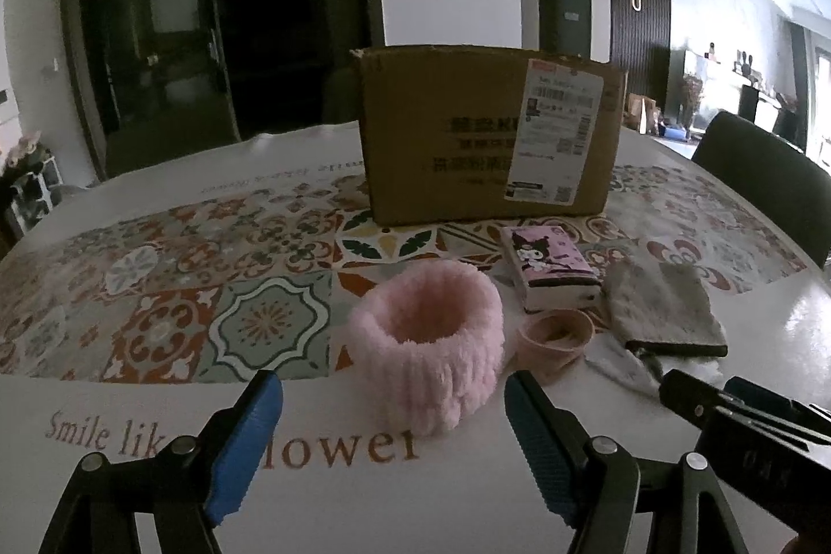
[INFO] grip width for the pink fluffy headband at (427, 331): 7 cm.
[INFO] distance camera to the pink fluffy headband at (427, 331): 17 cm.
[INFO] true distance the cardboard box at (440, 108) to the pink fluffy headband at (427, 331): 17 cm.
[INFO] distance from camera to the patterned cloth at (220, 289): 26 cm.
